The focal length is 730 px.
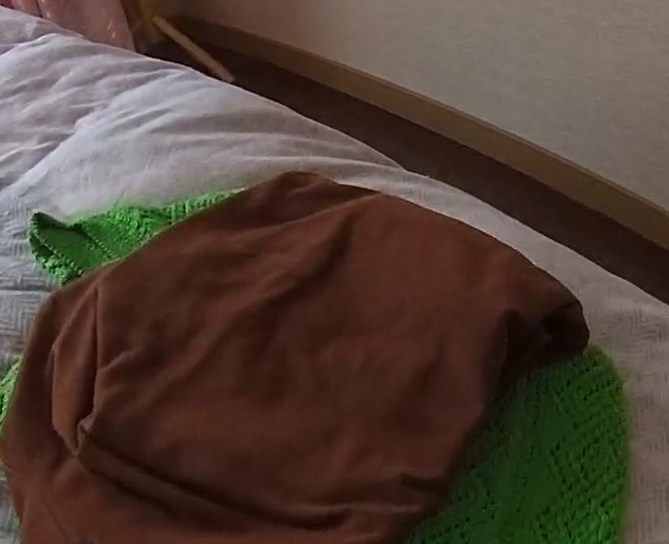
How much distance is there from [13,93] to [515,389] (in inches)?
27.11

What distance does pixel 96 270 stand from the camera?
1.691 feet

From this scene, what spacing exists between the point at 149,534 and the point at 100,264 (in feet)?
0.84

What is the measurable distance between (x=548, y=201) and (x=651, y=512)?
4.016 feet

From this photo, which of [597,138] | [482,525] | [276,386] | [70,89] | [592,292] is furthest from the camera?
[597,138]

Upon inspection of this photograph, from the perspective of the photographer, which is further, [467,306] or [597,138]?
[597,138]

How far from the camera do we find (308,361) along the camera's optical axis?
428 mm

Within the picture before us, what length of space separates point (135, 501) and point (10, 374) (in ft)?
0.62

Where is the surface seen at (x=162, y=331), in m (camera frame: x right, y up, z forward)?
(-0.107, -0.036, 0.455)

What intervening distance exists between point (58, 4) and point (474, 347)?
5.722ft

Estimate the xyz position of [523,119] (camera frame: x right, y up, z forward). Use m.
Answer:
(0.397, 0.327, 1.519)

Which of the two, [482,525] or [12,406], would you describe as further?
[12,406]

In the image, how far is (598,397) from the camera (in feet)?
1.38

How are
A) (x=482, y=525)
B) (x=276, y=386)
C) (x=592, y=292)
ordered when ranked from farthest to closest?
(x=592, y=292), (x=276, y=386), (x=482, y=525)

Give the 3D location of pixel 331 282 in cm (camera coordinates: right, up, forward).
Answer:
(-0.2, -0.6, 46.2)

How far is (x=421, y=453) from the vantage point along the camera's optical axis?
377 mm

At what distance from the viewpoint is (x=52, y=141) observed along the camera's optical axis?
0.74m

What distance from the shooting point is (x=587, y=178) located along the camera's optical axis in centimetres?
145.6

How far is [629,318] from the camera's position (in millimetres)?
483

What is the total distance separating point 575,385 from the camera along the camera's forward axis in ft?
1.39

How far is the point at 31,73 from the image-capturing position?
83.9 centimetres

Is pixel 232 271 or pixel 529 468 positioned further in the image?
pixel 232 271

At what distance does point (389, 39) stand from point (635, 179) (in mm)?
649
